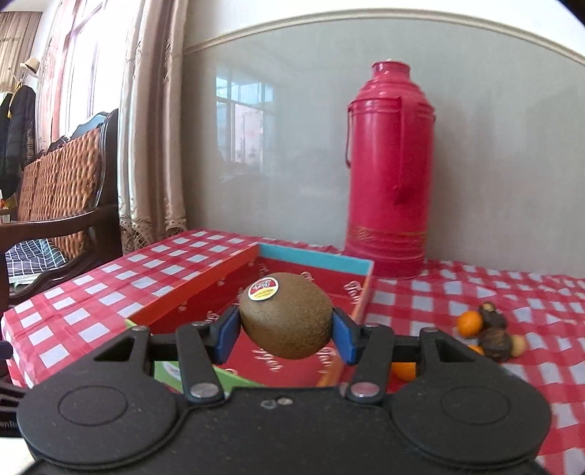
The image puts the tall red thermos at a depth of 35.9 cm.
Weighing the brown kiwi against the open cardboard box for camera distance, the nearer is the brown kiwi.
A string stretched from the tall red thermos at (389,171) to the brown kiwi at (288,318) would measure 31.6 cm.
